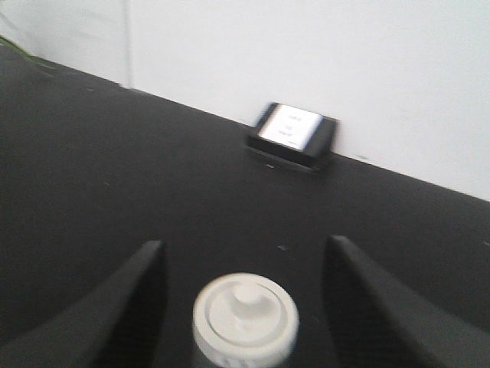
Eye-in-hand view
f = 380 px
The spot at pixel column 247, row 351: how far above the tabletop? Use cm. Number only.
8.4

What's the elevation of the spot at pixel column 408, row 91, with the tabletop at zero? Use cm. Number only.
14.7

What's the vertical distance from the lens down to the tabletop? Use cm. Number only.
32.6

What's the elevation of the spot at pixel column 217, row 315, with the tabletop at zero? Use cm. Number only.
8.6

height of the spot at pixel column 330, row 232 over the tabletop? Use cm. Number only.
0.0

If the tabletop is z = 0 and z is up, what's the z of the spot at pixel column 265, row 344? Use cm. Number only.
8.5

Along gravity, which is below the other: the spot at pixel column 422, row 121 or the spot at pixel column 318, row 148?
spot at pixel column 318, row 148

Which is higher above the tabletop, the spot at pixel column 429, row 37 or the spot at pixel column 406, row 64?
spot at pixel column 429, row 37

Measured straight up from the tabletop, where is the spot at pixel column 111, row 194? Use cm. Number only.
0.0

